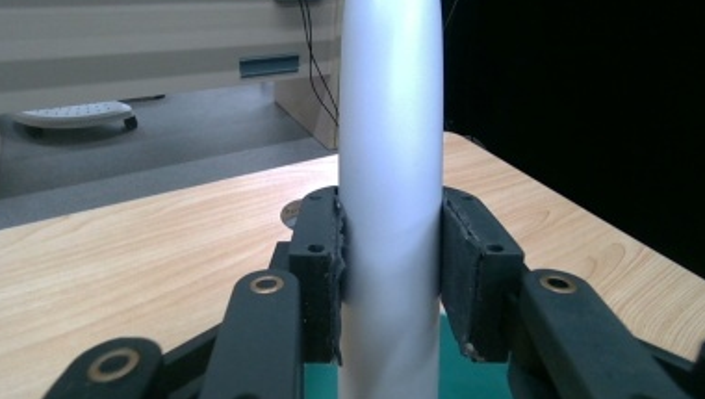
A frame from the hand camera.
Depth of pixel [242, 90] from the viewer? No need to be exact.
220 centimeters
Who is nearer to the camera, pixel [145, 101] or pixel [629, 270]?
Pixel [629, 270]
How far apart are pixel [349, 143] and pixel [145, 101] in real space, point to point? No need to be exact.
219 centimeters
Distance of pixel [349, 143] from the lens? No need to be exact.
9 centimeters
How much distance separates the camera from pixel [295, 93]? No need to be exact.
187 centimeters
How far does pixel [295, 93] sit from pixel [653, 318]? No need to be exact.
175 centimeters
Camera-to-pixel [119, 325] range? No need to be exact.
25 centimeters
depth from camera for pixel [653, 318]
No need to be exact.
29 centimeters
